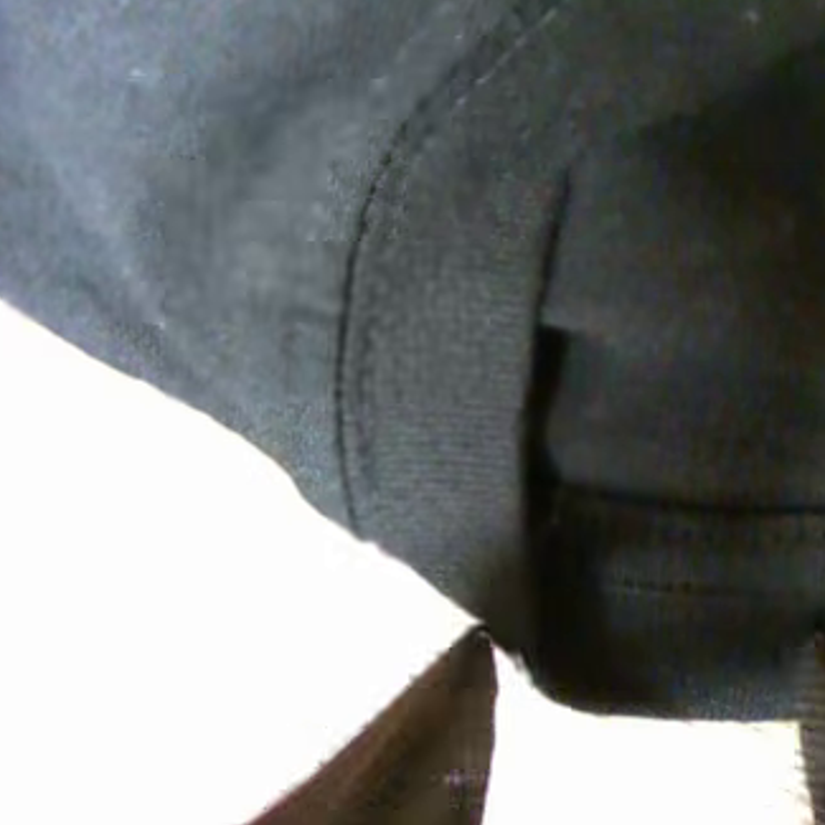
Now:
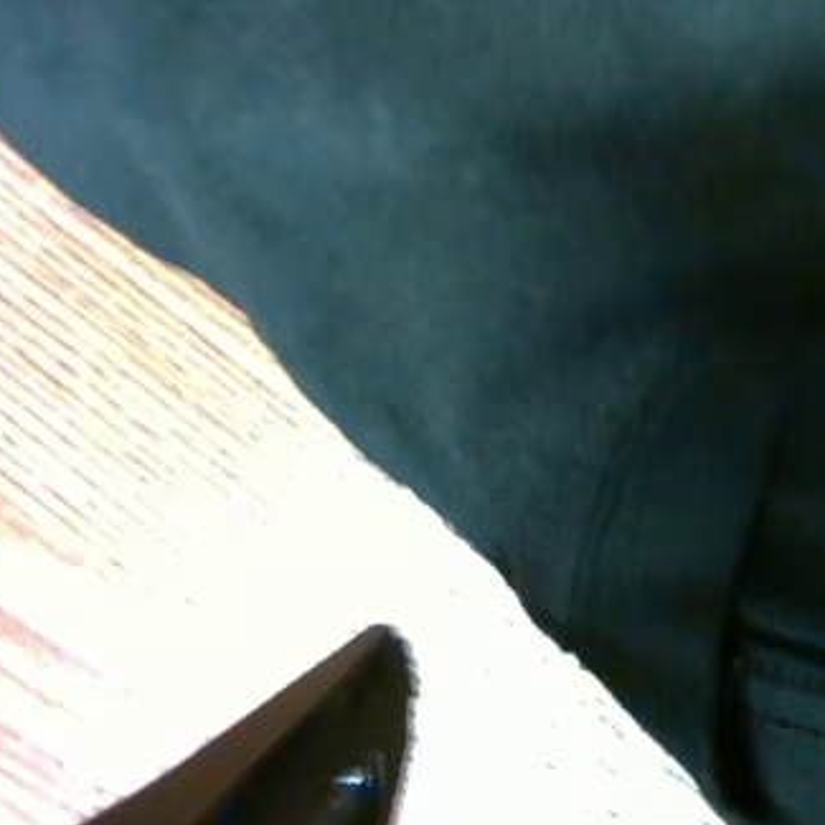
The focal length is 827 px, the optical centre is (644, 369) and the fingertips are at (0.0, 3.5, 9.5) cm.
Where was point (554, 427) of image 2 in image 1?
[263, 272]
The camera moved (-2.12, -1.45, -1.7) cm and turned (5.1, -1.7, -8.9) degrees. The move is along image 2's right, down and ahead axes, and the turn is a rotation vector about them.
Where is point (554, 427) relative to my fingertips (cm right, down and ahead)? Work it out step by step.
In image 1: (263, 272)
Lens distortion: small
Corrected for the turn = (263, 272) rotated by (-5.1, 1.7, 8.9) degrees = (309, 292)
Parallax in x = 309 − 554 = -245 px
Pixels from centre = 309 − 644 = -335 px
Depth = (focal length × move right − pixels from centre × move ahead) ÷ parallax = (827 × (-2.12) − (-335) × (-1.7)) ÷ (-245) = (-1753.24 − 569.5) ÷ (-245) = -2322.74 ÷ (-245) = 9.5 cm
Right of the camera = (x − centre x) × depth ÷ focal length = (554 − 644) × 9.5 ÷ 827 = -1.0 cm
Down from the camera = (y − centre y) × depth ÷ focal length = (427 − 369) × 9.5 ÷ 827 = 0.7 cm
From the fingertips = (right, down, depth) − fingertips = (-1.0, 0.7, 9.5) − (0.0, 3.5, 9.5) = (-1.0, -2.8, 0.0) cm
Between the fingers? no
